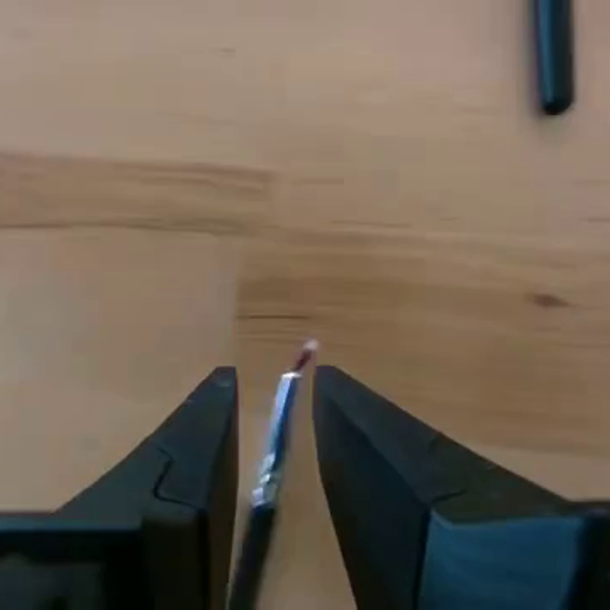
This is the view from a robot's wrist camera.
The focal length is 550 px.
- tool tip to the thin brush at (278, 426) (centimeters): 2.3
